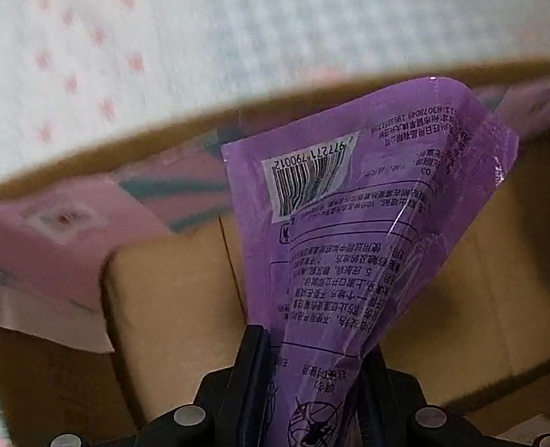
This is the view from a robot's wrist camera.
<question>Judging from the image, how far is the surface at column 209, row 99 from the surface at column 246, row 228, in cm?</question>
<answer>17.4 cm</answer>
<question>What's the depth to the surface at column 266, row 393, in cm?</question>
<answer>9.6 cm</answer>
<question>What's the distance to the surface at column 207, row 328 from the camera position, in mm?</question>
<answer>218 mm</answer>
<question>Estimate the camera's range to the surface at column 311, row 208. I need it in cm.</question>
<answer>11.4 cm</answer>
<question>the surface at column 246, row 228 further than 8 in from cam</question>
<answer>nope</answer>
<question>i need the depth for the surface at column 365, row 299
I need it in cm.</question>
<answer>8.8 cm</answer>
